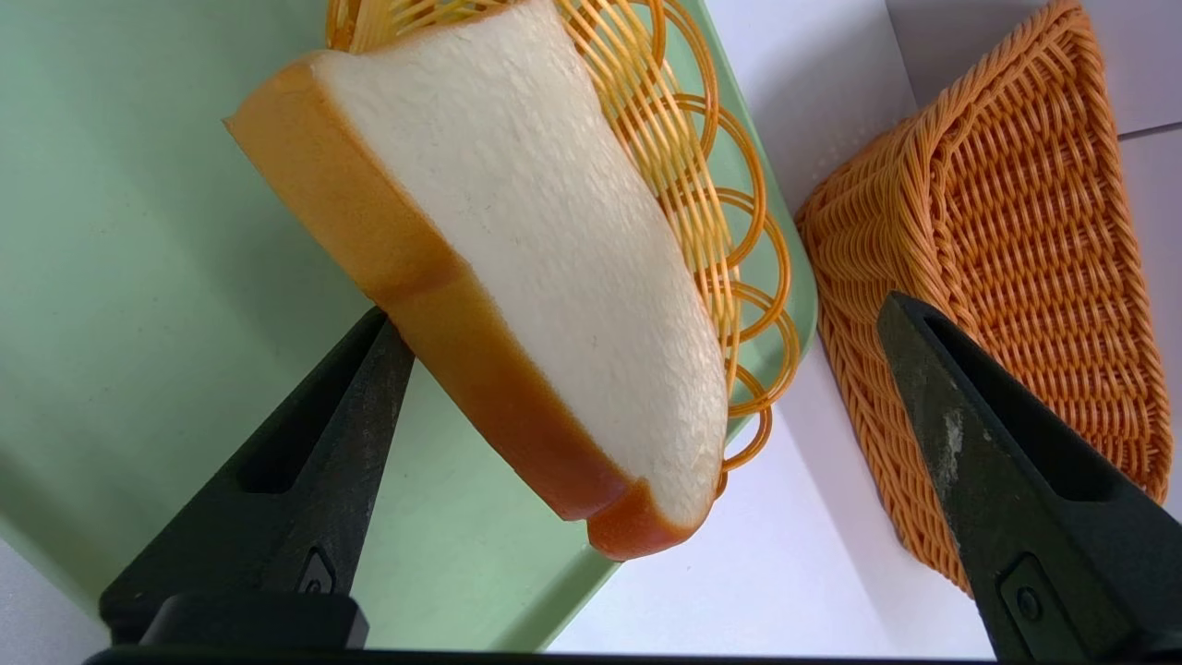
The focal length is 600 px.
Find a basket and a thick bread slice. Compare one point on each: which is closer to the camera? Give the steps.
Basket: pixel (970, 218), depth ≈ 34.9 cm
Thick bread slice: pixel (432, 146), depth ≈ 10.6 cm
Comparison: 10.6 < 34.9
Answer: thick bread slice
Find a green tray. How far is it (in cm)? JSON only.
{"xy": [178, 301], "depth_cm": 15.1}
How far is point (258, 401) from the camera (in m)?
0.162
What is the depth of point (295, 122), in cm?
9.0
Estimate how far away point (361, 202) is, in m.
0.096
